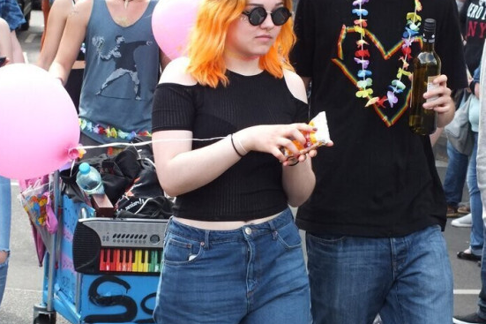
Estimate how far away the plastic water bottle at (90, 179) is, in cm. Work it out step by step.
Opposite edges: (88, 163), (88, 195)
Real span: about 14.4 cm
Apparent span = 195 - 163 = 32 px
Focal length: about 1210 px
Distance = focal length * real span / apparent span = 1210 * 14.4 / 32 = 544.5 cm
